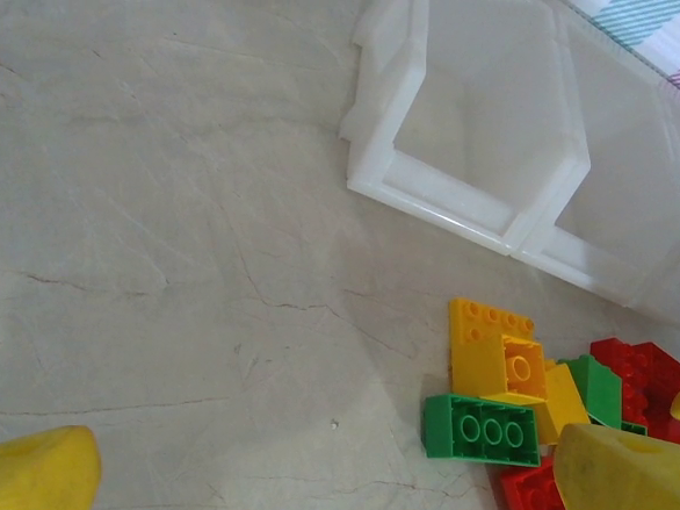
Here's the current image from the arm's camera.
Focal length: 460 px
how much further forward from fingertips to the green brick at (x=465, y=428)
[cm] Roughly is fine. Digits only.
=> 11
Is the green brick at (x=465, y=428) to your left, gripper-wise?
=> no
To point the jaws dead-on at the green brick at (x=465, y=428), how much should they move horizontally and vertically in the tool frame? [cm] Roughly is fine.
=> right by 8, down by 11
